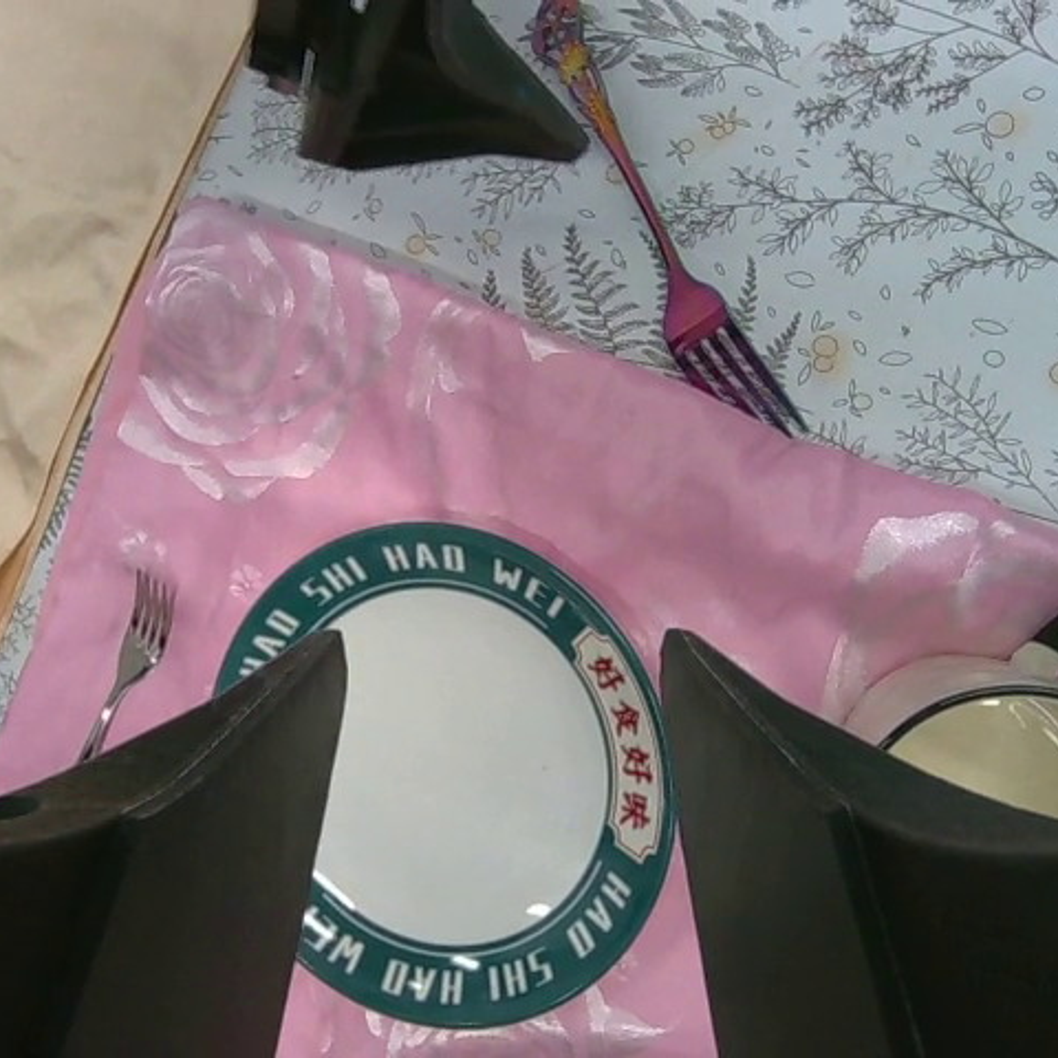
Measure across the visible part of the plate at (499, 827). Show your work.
Real size ≈ 19.8 cm
Edges: (387, 526), (535, 1015)
Size in pixels = √((535 − 387)² + (1015 − 526)²) = 511 px
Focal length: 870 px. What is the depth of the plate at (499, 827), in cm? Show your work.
Depth = focal length × real size ÷ size in pixels = 870 × 19.8 ÷ 511 = 33.7 cm
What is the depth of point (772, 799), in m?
0.086
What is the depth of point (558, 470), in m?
0.330
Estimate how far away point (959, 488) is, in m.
0.287
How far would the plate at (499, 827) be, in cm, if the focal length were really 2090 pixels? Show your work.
Depth = focal length × real size ÷ size in pixels = 2090 × 19.8 ÷ 511 = 81.0 cm
